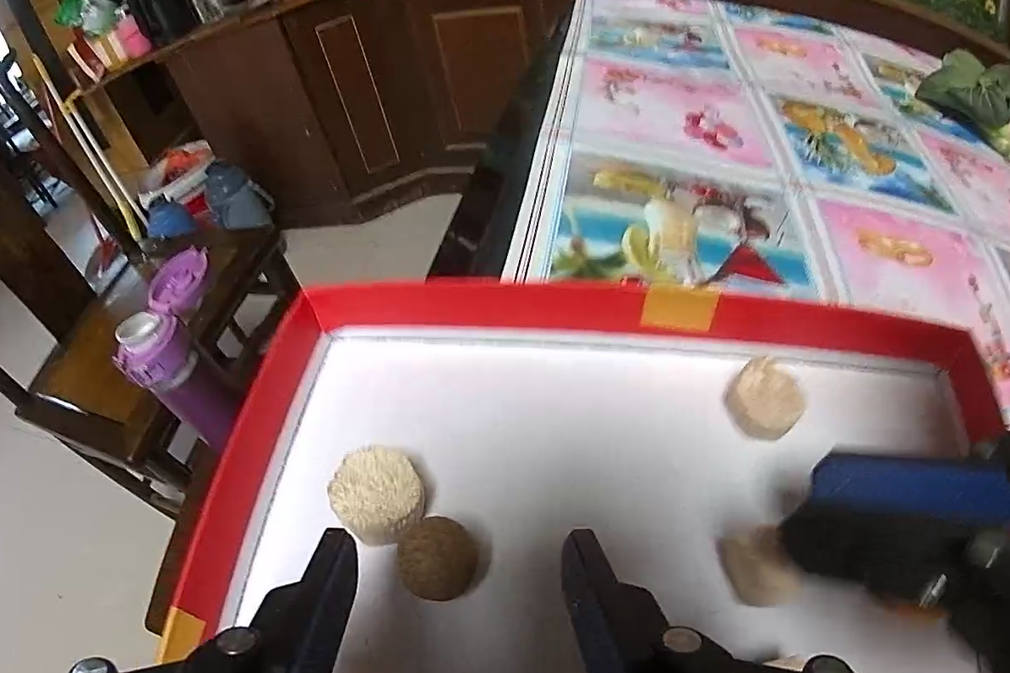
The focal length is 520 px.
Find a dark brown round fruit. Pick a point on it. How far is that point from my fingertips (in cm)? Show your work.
Where the fingertips would meet: pixel (458, 541), depth ≈ 13.1 cm
Dark brown round fruit: pixel (439, 556), depth ≈ 13.3 cm
Forward = object depth − fingertip depth = 13.3 − 13.1 = 0.2 cm
Right of the fingertips ≈ -0.5 cm
Down from the fingertips ≈ 0.5 cm
Distance = √(forward² + right² + down²) = √(0.2² + (-0.5)² + 0.5²) = 0.7 cm
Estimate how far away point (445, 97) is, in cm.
125.4
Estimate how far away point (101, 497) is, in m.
1.152
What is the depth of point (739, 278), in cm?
20.4
